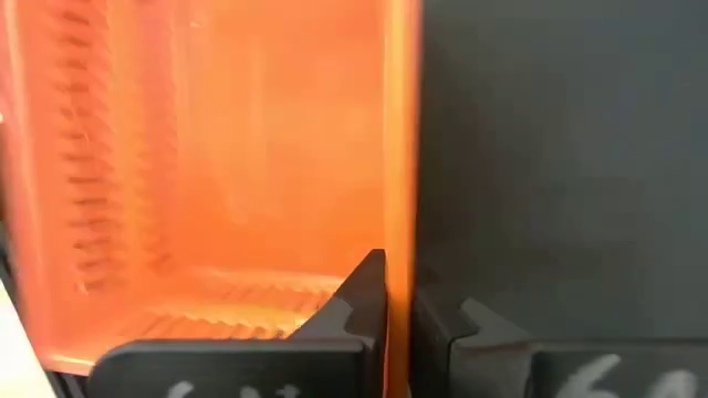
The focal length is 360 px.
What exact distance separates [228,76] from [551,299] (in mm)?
161

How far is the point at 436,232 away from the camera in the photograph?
0.479ft

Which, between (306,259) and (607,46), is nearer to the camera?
(607,46)

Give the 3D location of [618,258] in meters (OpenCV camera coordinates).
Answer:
(0.094, 0.020, 0.128)

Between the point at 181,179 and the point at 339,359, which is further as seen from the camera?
the point at 181,179

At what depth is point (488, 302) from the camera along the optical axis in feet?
0.469

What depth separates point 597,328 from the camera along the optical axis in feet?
0.434

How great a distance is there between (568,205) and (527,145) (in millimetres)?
26

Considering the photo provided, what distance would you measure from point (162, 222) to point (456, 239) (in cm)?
13.0

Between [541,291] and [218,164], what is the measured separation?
14.5cm

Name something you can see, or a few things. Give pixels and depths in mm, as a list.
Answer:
- orange basket [221,166]: 161 mm
- black desk [564,155]: 129 mm

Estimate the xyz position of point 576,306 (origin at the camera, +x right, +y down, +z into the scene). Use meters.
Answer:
(0.083, 0.039, 0.134)

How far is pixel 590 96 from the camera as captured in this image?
12.5 centimetres

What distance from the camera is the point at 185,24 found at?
6.23 inches

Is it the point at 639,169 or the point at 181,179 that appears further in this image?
the point at 181,179

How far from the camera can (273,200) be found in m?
0.157

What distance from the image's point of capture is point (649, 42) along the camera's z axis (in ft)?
0.389

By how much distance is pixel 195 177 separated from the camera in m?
0.163
